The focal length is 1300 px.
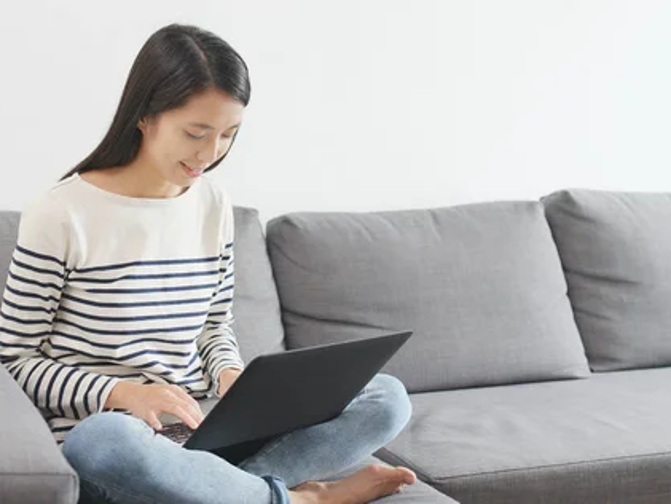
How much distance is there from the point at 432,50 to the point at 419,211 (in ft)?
1.42

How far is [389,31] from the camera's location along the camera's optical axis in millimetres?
2981

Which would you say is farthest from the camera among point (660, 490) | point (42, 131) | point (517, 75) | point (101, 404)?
point (517, 75)

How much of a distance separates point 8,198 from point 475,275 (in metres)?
0.98

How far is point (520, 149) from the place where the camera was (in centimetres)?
315

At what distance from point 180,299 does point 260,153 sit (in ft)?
2.93

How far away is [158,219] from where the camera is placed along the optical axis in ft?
6.67

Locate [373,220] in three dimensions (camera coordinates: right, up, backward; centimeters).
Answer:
(8, 7, -276)

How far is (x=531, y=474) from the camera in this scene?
6.95 feet

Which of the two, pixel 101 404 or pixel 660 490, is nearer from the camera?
pixel 101 404

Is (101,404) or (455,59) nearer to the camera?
(101,404)

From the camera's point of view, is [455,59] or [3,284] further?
[455,59]

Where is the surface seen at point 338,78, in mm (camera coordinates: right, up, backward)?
(7, 389, -2932)

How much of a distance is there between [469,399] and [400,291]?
28 centimetres

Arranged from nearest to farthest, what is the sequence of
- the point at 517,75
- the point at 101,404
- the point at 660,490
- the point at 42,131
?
the point at 101,404 → the point at 660,490 → the point at 42,131 → the point at 517,75

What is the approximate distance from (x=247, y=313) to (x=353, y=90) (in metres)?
0.66

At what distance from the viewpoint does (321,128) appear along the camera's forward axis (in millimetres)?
2922

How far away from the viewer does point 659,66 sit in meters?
3.30

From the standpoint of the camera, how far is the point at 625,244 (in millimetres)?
2910

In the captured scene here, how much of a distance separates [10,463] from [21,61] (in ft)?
4.65

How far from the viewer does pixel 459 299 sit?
272 cm

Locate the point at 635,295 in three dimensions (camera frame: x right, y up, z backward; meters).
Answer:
(0.66, -0.10, -2.88)

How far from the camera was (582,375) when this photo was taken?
278 cm
